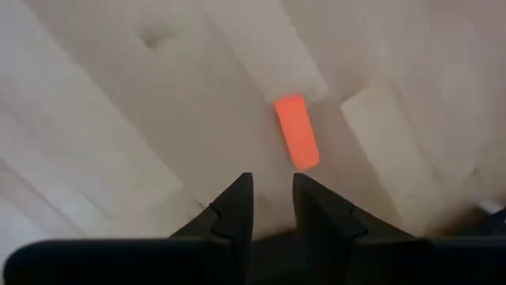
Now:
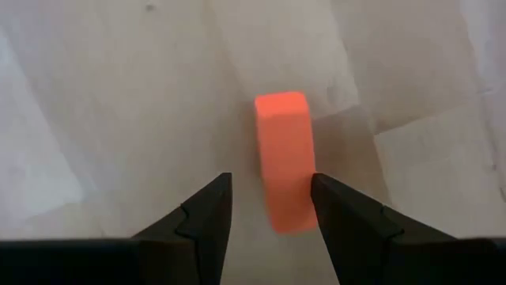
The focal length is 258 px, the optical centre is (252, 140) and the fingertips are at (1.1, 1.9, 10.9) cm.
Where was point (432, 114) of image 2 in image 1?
[368, 87]
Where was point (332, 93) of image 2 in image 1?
[313, 90]
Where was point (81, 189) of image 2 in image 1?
[179, 180]
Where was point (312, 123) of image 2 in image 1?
[307, 112]
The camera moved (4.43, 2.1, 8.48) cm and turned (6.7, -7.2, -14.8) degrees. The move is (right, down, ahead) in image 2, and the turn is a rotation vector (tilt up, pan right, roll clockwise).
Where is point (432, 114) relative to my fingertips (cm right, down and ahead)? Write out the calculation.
Match in image 1: (368, 87)
Lens distortion: small
Without the rotation = (368, 87) rotated by (-6.7, 7.2, 14.8) degrees = (414, 152)
Disparity in y = 152 - 114 = 38 px
Pixels from centre = 152 - 140 = 12 px
Depth = (focal length × move down - pixels from centre × move ahead) / disparity = (258 × 2.1 - 12 × 8.48) / 38 = (541.8 - 101.76) / 38 = 440.04 / 38 = 11.6 cm
Right of the camera = (x - centre x) × depth / focal length = (432 - 252) × 11.6 / 258 = 8.1 cm
Down from the camera = (y - centre y) × depth / focal length = (114 - 140) × 11.6 / 258 = -1.2 cm
From the fingertips = (right, down, depth) - fingertips = (8.1, -1.2, 11.6) - (1.1, 1.9, 10.9) = (7.0, -3.1, 0.7) cm
Between the fingers? no
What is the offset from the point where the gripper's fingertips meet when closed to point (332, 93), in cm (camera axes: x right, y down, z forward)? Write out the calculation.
Match in image 1: (313, 90)
Lens distortion: small
Without the rotation = (313, 90) rotated by (-6.7, 7.2, 14.8) degrees = (355, 141)
Disparity in y = 141 - 93 = 48 px
Pixels from centre = 141 - 140 = 1 px
Depth = (focal length × move down - pixels from centre × move ahead) / disparity = (258 × 2.1 - 1 × 8.48) / 48 = (541.8 - 8.48) / 48 = 533.32 / 48 = 11.1 cm
Right of the camera = (x - centre x) × depth / focal length = (332 - 252) × 11.1 / 258 = 3.4 cm
Down from the camera = (y - centre y) × depth / focal length = (93 - 140) × 11.1 / 258 = -2.0 cm
From the fingertips = (right, down, depth) - fingertips = (3.4, -2.0, 11.1) - (1.1, 1.9, 10.9) = (2.3, -3.9, 0.2) cm
Between the fingers? no
